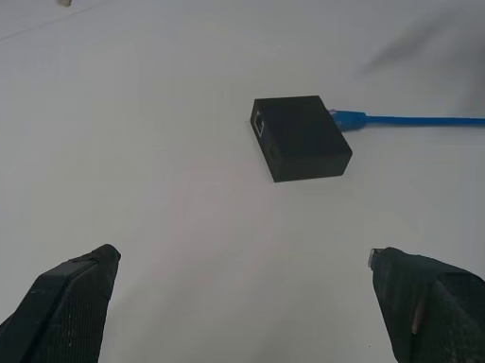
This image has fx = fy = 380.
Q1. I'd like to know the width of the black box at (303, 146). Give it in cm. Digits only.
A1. 4.8

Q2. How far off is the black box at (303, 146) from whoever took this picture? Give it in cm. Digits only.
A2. 21.3

